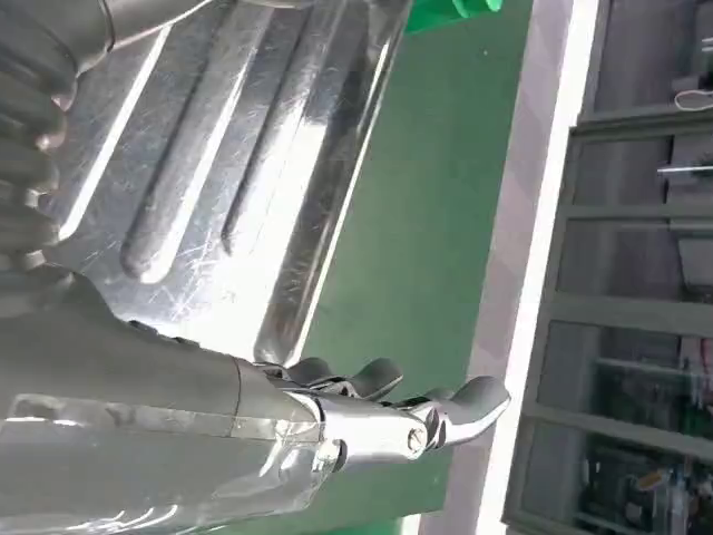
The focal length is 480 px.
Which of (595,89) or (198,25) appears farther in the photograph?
(595,89)

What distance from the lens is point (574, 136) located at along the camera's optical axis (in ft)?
9.265

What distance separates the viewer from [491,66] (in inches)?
25.88

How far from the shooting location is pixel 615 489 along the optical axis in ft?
7.597

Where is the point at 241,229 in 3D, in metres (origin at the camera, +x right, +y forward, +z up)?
(-0.061, 0.259, 0.020)

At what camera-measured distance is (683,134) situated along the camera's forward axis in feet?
8.119

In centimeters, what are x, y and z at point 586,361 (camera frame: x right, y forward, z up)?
(124.1, 252.2, -50.8)

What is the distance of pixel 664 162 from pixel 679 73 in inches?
23.63

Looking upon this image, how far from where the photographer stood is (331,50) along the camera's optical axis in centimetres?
30.6

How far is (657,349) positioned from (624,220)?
0.721 metres

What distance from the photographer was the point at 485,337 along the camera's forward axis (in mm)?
2283

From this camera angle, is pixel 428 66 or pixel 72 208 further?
pixel 428 66

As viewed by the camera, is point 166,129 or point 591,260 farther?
point 591,260

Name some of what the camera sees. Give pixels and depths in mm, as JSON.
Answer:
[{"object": "pan", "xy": [210, 168], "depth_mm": 245}]

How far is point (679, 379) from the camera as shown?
2.295 metres

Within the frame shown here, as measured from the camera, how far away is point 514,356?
249.8 centimetres

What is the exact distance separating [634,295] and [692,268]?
31.1 centimetres

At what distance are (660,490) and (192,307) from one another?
106.69 inches
